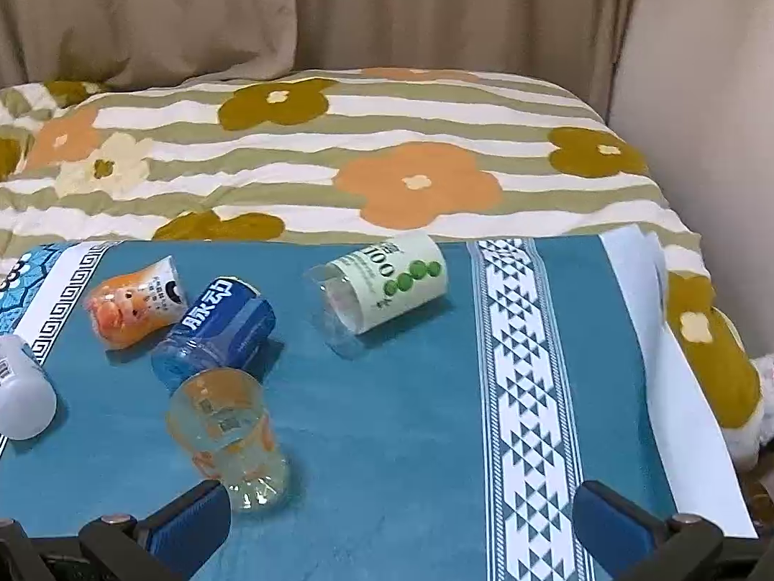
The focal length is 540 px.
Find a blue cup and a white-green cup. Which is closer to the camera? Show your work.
Blue cup: pixel (217, 334), depth: about 36.3 cm
White-green cup: pixel (383, 284), depth: about 40.3 cm
Compare the depths: 36.3 < 40.3
Closer: blue cup
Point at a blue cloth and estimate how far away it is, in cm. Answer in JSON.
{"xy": [404, 420], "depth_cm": 38.7}
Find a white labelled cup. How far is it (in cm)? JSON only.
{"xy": [12, 388], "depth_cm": 32.9}
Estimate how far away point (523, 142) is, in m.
1.01
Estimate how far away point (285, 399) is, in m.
0.40
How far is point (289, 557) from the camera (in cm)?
31.9
